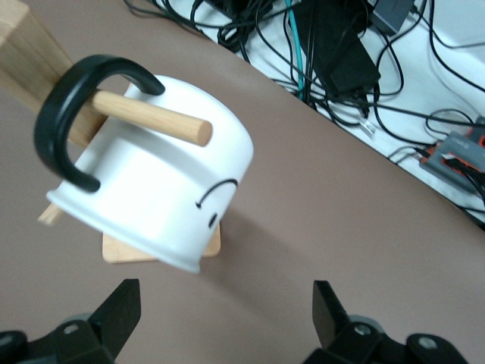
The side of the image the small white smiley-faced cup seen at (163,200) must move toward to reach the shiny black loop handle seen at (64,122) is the left.
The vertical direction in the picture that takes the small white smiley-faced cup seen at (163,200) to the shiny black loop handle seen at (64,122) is up.
